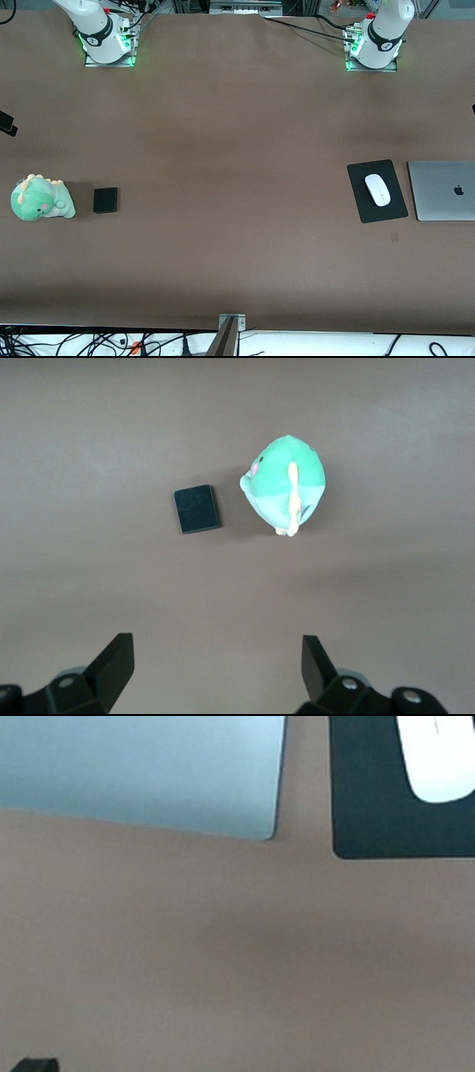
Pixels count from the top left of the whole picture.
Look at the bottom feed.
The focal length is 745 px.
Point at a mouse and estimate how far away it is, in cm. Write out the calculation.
Position in the image: (437, 730)
Endpoints: (399, 738), (474, 725)
Size in the image = √((474 − 399)² + (738 − 725)²) = 76 px
Physical size ≈ 6.1 cm
Depth = focal length × physical size ÷ size in the image = 745 × 6.1 ÷ 76 = 59.8 cm
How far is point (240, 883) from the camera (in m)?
0.635
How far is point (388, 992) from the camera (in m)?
0.647
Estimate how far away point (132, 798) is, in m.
0.615
